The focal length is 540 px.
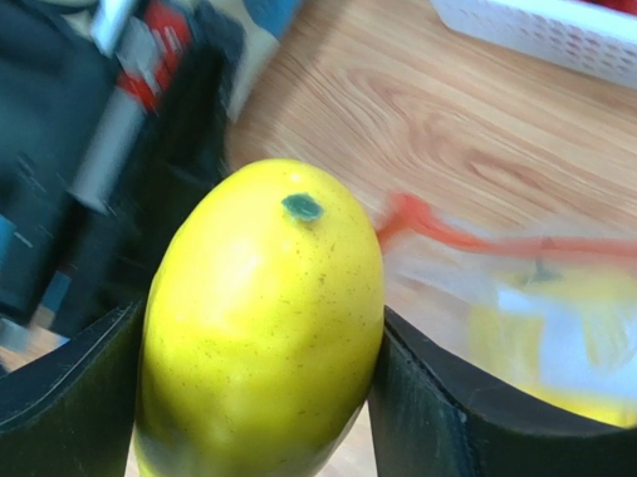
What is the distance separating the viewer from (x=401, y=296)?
0.384 meters

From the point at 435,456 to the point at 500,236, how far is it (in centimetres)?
31.2

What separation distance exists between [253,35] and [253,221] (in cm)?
33.1

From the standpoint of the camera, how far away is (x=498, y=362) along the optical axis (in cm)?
35.8

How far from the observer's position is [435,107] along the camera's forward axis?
41.9 cm

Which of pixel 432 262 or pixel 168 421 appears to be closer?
pixel 168 421

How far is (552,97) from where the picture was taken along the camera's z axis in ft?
1.317

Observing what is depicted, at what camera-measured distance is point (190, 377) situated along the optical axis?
0.361ft

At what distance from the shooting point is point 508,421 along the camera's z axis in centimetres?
7.3

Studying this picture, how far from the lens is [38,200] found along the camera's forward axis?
128mm

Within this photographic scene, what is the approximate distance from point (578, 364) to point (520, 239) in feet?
0.281

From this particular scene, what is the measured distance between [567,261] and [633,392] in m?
0.085

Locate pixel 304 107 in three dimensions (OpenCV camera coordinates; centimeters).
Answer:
(-1.3, -10.6, 44.4)

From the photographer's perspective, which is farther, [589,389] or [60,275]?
[589,389]

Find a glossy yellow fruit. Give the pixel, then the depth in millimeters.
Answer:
[274,271], 105 millimeters

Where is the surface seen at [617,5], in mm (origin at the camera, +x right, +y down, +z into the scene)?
(180, -141, 356)

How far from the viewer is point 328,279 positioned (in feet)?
0.357

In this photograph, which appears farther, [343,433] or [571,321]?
[571,321]
